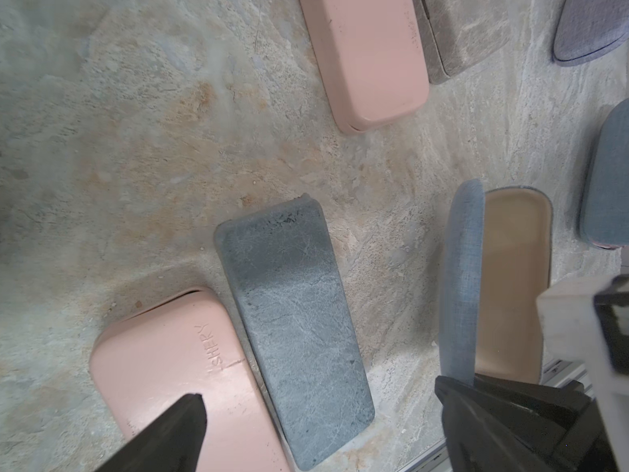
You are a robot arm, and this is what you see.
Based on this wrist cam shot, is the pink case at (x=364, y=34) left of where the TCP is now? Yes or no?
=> No
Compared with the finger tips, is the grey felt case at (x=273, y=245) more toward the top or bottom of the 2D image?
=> Top
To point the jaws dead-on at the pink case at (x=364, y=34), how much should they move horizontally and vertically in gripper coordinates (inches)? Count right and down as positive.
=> [1.0, -5.0]
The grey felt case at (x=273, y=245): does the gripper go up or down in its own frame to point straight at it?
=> up
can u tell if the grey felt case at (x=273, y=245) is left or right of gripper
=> left
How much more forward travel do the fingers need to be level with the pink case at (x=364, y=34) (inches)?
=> 5.6
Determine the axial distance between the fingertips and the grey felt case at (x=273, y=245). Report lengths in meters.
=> 0.076
